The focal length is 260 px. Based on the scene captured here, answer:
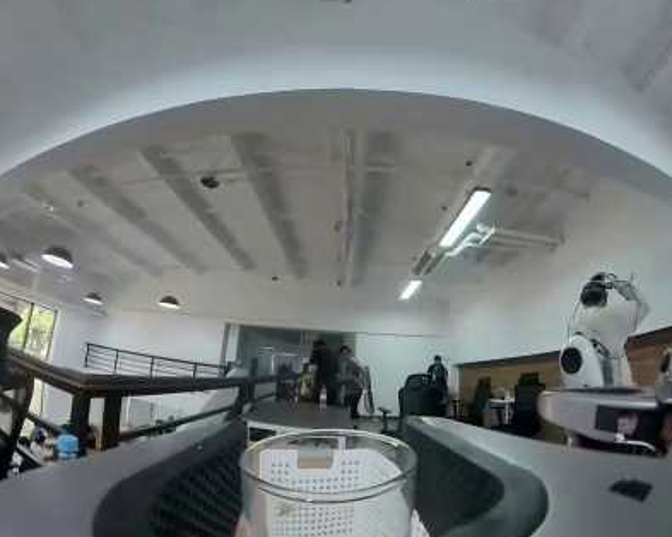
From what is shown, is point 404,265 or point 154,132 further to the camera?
point 404,265

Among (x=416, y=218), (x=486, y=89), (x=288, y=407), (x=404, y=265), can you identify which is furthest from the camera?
(x=404, y=265)

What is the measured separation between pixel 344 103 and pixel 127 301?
27.198 ft

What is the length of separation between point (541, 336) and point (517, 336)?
58.8 centimetres

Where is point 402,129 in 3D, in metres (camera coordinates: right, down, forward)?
(0.299, -0.627, 1.078)

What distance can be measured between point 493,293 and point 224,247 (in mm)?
5695

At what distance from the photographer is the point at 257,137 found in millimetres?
2888

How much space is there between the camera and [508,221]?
134.51 inches

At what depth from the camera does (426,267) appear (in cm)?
411.0

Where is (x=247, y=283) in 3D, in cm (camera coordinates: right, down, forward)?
(-245.7, 37.9, 684.0)

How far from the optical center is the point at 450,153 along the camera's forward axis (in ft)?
9.123

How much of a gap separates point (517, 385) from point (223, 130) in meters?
4.392

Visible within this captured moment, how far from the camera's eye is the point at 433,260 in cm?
384.3

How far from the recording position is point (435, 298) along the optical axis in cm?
664.2

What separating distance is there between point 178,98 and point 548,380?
15.587ft

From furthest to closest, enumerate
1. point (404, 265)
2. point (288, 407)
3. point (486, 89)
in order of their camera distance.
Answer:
point (404, 265), point (288, 407), point (486, 89)

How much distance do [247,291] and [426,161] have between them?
5.528 m

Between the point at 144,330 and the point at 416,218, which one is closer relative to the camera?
the point at 416,218

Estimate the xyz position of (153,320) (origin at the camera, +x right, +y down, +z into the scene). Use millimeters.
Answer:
(-5209, 1403, 6230)

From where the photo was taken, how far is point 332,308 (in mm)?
6646

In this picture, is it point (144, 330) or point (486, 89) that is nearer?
point (486, 89)

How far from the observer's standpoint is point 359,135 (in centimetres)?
261.8

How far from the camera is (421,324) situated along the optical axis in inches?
253.11
